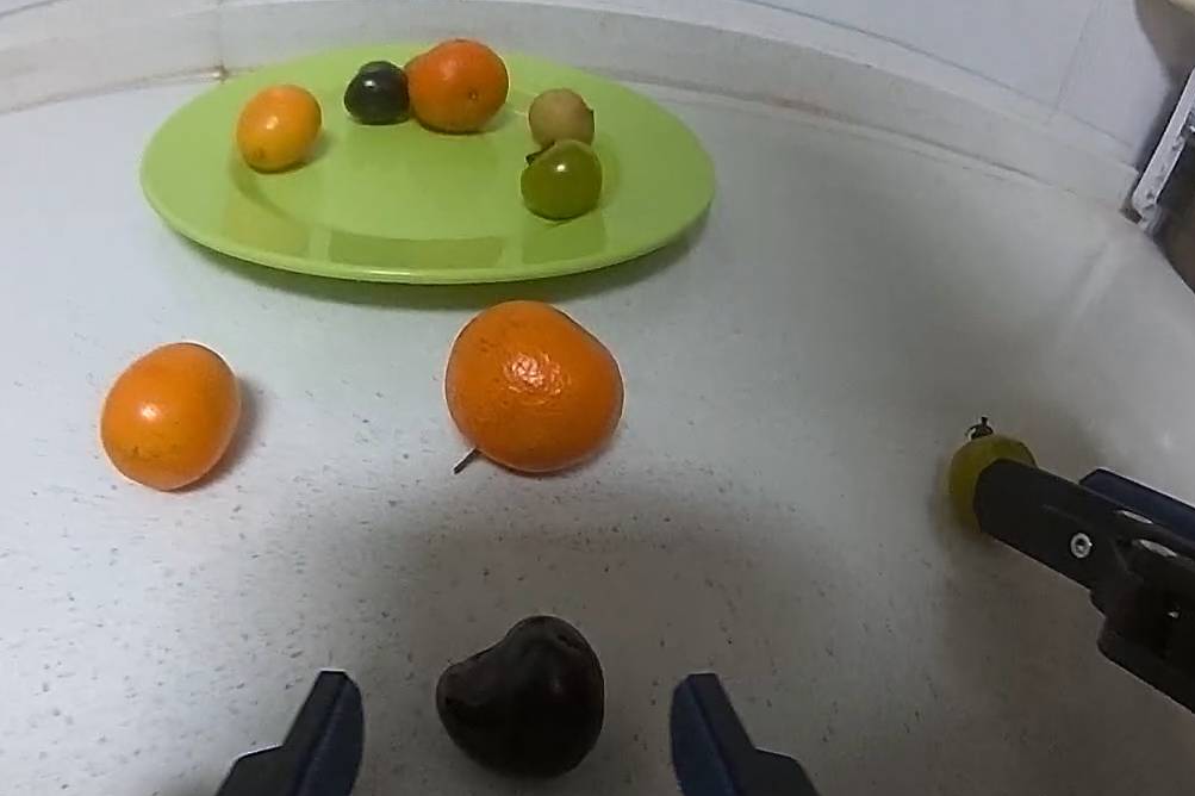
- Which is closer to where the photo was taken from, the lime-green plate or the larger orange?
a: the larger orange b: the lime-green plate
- a
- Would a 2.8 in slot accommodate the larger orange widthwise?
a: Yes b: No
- a
